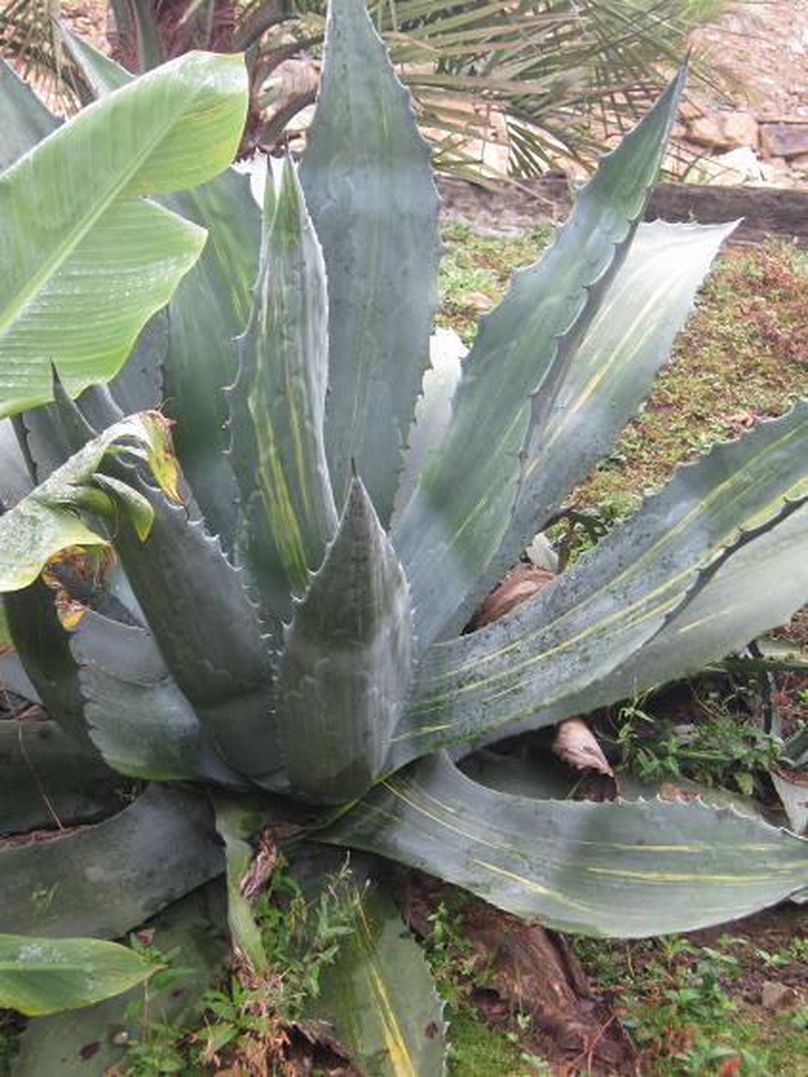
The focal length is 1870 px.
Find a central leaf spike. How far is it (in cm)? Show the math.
Location: (346, 661)
Edges: (323, 802), (361, 485)
Apparent size = sqrt((361 - 323)^2 + (802 - 485)^2) = 319 px
Real size ≈ 43.6 cm
Distance = focal length * real size / apparent size = 1870 * 43.6 / 319 = 255.6 cm
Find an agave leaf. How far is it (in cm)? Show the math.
Location: (514, 375)
Edges: (417, 633), (680, 71)
Apparent size = sqrt((680 - 417)^2 + (633 - 71)^2) = 620 px
Real size ≈ 98.1 cm
Distance = focal length * real size / apparent size = 1870 * 98.1 / 620 = 295.9 cm
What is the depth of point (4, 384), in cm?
261.0
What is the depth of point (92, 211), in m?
2.646
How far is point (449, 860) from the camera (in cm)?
269.3
